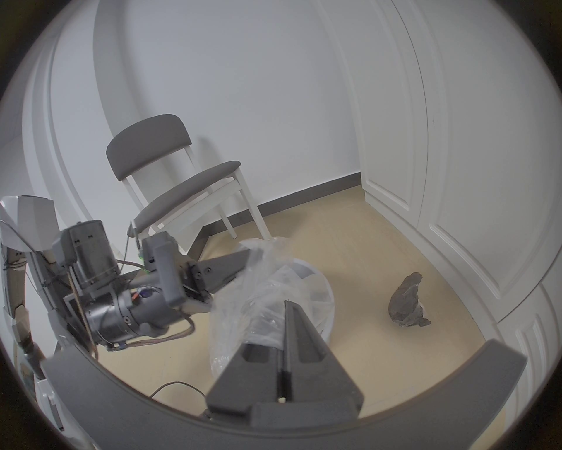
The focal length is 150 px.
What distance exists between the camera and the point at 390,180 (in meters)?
0.488

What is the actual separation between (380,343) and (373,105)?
743 millimetres

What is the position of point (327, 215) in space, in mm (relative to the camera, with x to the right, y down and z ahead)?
(257, -55, 806)

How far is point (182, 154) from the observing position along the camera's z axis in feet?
2.432

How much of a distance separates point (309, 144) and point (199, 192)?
68.2cm

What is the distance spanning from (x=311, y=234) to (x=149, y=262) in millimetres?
673

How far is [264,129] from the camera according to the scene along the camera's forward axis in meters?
0.734

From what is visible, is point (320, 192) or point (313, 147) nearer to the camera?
point (313, 147)

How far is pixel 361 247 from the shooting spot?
562 millimetres

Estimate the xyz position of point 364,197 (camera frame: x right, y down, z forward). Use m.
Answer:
(0.502, -0.171, 0.829)

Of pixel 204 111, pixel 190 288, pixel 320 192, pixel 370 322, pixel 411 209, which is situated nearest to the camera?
pixel 190 288

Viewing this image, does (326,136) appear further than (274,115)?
Yes

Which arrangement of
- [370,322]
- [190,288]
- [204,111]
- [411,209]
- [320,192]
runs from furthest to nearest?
[320,192] > [204,111] > [411,209] > [370,322] > [190,288]

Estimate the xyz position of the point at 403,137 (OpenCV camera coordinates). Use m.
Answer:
(0.372, -0.268, 0.337)

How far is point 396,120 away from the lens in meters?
0.331

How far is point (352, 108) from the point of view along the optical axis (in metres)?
0.518

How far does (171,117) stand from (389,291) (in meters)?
1.131

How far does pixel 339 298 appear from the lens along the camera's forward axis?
43.6 cm

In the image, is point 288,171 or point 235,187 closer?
point 235,187

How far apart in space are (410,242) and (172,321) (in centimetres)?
72.1

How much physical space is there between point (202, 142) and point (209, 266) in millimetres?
863

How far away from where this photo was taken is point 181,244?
2.545ft

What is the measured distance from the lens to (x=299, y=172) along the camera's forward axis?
0.887 m
